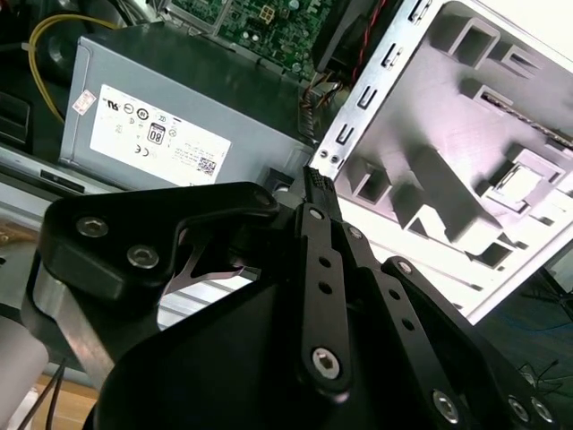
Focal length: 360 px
Give me the range from the camera to the spot at pixel (72, 335). [cm]

About 7.5 cm from the camera.

Give me the range from the camera to the spot at pixel (209, 62). [cm]

About 25.9 cm from the camera.

Give me the range from the camera to the spot at pixel (366, 112). [cm]

About 18.5 cm from the camera.

